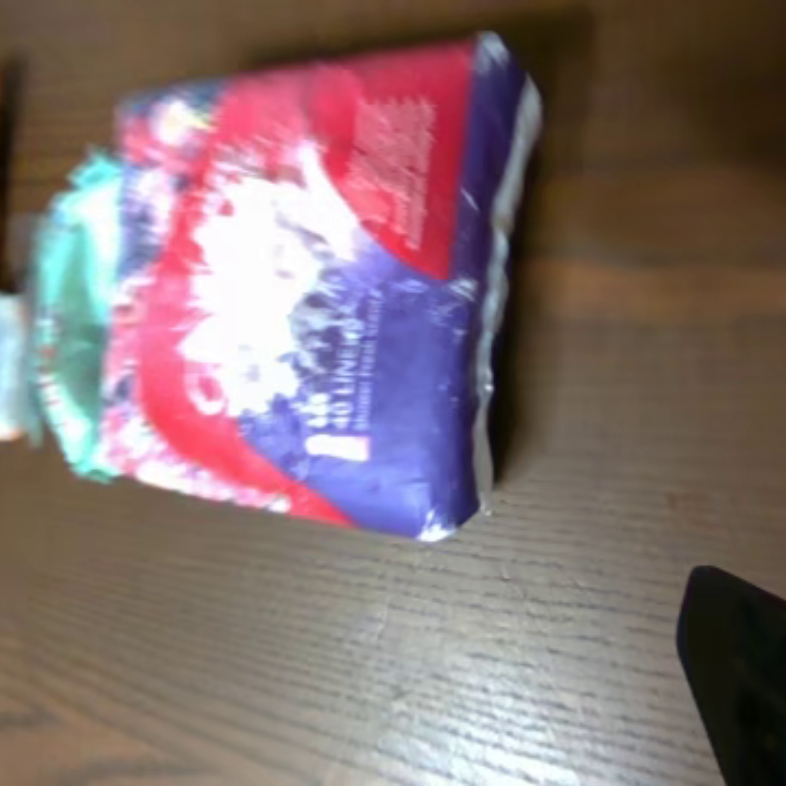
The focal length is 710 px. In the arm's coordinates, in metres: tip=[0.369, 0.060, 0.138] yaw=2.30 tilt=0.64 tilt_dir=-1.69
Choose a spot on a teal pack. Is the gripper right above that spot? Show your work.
Teal pack: pixel (77, 230)
Where the gripper would land: (506, 513)
Gap right in the picture ~ -0.131 m
Gap up in the picture ~ 0.094 m
Picture right, in the arm's axes = (cos(yaw), sin(yaw)) = (cos(2.30), sin(2.30)) = (-0.666, 0.746)
Picture up, in the arm's axes = (-sin(yaw), cos(yaw)) = (-0.746, -0.666)
Move = gap right * picture right + gap up * picture up = -0.131 * (-0.666, 0.746) + 0.094 * (-0.746, -0.666) = (0.017, -0.160) m
Goal = tip + move = (0.369, 0.060) + (0.017, -0.160) = (0.386, -0.100) m
Length of the move = sqrt(0.017**2 + (-0.160)**2) = 0.161 m
Lined up (within 0.02 m)? 0.161 >= 0.02, so no
